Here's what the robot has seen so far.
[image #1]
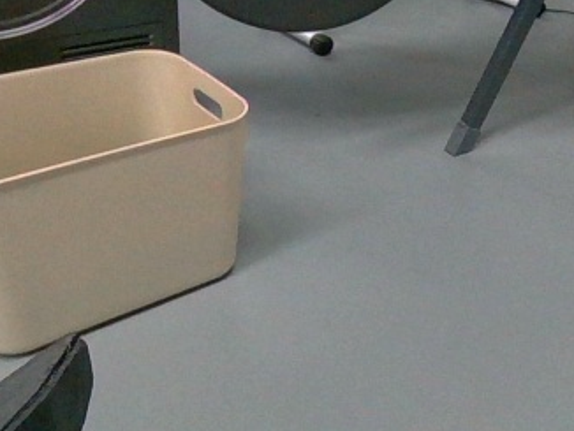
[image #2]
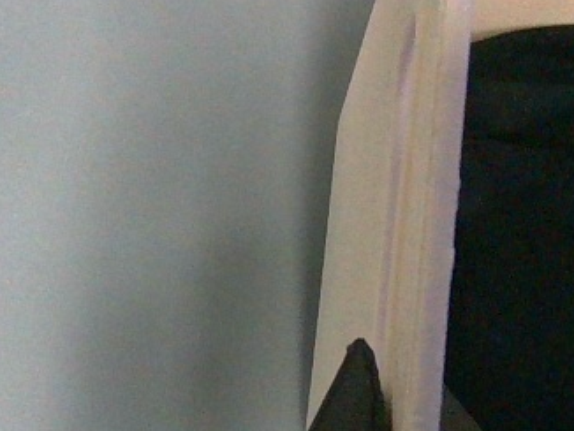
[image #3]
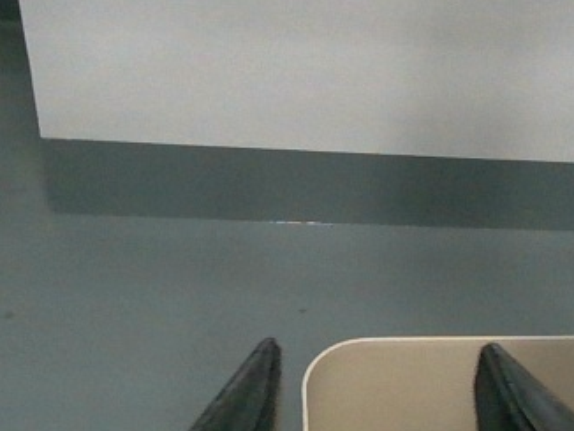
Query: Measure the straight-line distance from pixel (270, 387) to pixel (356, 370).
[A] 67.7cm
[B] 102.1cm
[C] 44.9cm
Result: [C]
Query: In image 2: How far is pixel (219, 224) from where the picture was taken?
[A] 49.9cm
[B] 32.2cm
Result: [B]
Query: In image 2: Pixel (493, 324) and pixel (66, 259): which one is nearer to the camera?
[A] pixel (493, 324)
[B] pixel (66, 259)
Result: [A]
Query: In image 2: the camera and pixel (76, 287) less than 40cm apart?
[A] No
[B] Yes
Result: [B]
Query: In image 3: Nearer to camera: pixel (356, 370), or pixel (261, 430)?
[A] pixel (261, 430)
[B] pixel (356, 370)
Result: [A]
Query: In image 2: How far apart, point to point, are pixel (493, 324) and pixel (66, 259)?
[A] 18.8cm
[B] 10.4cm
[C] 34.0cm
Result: [A]
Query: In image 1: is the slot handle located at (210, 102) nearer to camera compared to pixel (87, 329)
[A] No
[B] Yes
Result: [A]
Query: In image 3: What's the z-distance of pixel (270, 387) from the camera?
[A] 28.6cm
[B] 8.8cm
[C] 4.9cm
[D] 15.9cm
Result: [B]
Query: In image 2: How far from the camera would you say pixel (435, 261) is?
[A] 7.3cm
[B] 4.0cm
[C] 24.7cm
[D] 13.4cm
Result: [A]
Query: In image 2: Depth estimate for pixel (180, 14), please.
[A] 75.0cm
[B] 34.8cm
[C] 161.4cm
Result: [B]
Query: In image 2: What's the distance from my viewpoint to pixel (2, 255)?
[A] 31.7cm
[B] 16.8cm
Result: [A]
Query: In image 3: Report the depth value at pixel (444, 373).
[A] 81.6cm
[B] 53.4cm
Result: [B]
